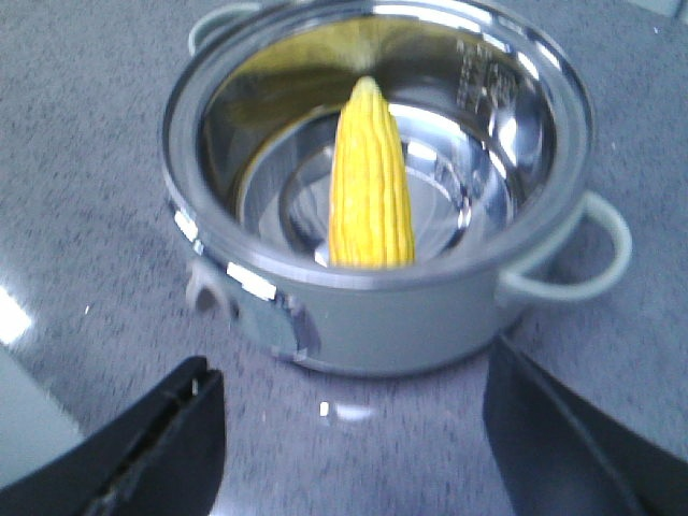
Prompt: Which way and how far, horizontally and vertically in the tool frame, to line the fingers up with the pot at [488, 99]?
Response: 3.7 in right, 1.5 in up.

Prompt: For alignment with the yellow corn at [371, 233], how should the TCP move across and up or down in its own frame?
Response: 0.5 in right, 1.1 in down.

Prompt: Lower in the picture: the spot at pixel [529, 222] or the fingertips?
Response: The fingertips.

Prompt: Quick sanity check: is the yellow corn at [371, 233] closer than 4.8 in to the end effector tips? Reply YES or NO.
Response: NO.

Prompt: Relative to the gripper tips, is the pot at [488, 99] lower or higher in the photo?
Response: Higher.

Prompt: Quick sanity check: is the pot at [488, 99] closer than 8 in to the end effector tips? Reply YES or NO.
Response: NO.

